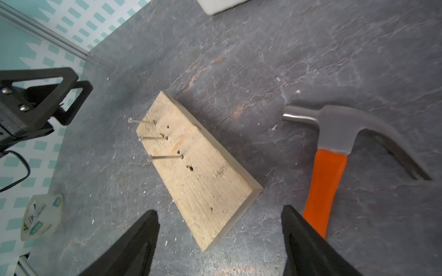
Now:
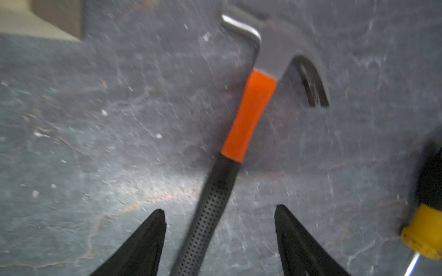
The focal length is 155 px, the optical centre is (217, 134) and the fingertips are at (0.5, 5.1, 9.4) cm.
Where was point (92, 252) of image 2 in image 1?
out of view
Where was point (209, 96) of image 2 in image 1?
[282, 172]
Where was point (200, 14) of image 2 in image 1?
[268, 114]
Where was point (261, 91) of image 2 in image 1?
[331, 166]
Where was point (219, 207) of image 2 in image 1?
out of view
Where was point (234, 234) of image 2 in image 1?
out of view
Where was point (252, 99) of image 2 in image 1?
[322, 174]
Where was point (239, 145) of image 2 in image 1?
[315, 221]
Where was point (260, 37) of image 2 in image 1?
[318, 121]
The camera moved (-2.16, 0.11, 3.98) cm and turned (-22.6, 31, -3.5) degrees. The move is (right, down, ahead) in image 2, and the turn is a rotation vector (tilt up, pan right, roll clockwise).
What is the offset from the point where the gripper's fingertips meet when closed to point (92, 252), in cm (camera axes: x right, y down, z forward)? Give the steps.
In image 1: out of view, so can't triangulate
Estimated depth ≈ 15.9 cm
Right of the camera ≈ -12.8 cm
Down from the camera ≈ 11.4 cm
From the fingertips = (right, down, depth) - fingertips = (-12.8, 11.4, 15.9) - (0.5, 5.1, 9.4) = (-13.3, 6.3, 6.5) cm
Between the fingers? no
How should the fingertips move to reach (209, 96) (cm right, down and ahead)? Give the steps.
In image 1: (282, 172)
Lens distortion: small
With the camera's turn undone = (282, 172) rotated by (22.6, -31, 3.5) degrees = (193, 109)
Shift in x = 193 - 209 = -16 px
Pixels from centre = 193 - 217 = -24 px
Depth = (focal length · move right - pixels from centre · move ahead) / shift = (155 · (-2.16) - (-24) · 3.98) / (-16) = (-334.8 - (-95.52)) / (-16) = -239.28 / (-16) = 15.0 cm
Right of the camera ≈ -0.8 cm
Down from the camera ≈ -3.4 cm
From the fingertips = (right, down, depth) - fingertips = (-0.8, -3.4, 15.0) - (0.5, 5.1, 9.4) = (-1.3, -8.5, 5.6) cm
Between the fingers? no
